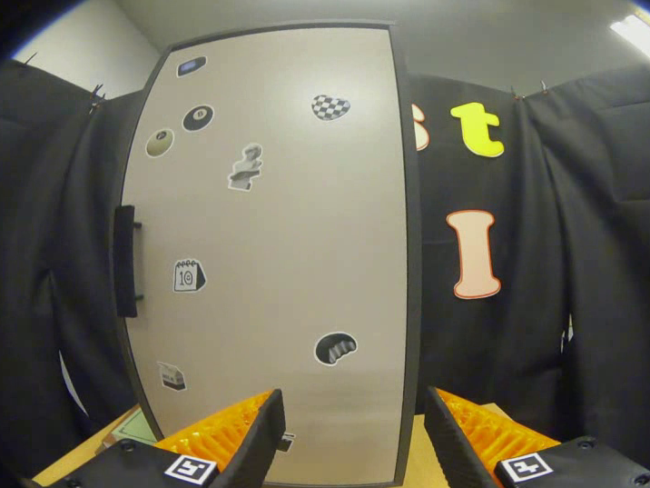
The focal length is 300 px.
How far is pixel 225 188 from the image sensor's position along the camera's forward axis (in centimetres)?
32.2

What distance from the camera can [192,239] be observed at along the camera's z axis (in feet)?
1.050

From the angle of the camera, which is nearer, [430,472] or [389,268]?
[389,268]

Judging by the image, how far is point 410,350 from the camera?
0.310m

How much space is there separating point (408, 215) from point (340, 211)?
77 millimetres

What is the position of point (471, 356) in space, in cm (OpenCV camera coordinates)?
(51.0, 43.9, 84.9)

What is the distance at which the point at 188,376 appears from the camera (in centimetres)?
31.2

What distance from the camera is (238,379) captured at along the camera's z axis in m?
0.312

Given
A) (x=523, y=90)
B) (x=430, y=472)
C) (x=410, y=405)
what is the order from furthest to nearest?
(x=523, y=90), (x=430, y=472), (x=410, y=405)

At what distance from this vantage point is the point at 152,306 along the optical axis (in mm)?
316

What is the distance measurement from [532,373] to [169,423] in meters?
0.961

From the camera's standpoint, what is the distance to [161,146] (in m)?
0.328

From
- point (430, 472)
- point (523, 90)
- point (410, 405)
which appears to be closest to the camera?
point (410, 405)

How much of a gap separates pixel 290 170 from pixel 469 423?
0.311 meters

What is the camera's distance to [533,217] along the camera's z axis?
0.758 metres

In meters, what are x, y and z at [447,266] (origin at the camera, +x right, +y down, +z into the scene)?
(0.421, 0.083, 0.937)

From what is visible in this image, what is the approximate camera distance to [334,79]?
0.329 m

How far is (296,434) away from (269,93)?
51.1 cm

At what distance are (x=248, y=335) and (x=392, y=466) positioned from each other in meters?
0.314

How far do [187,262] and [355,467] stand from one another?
401 mm

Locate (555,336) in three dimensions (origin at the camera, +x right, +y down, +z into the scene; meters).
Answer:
(0.675, 0.292, 0.615)

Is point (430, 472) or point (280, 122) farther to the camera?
point (430, 472)

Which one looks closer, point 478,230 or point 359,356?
point 359,356
